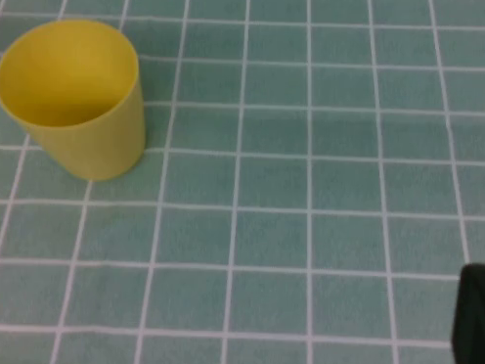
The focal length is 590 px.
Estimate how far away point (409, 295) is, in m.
0.363
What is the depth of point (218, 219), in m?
0.383
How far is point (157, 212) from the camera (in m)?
0.384
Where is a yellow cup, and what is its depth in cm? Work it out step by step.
Position in the image: (76, 101)
Endpoints: (25, 33), (143, 151)
Size in pixels = sqrt((143 - 25)**2 + (151 - 33)**2) = 167 px
Real size ~ 10.3 cm
Depth = focal length * real size / size in pixels = 590 * 10.3 / 167 = 36.4 cm
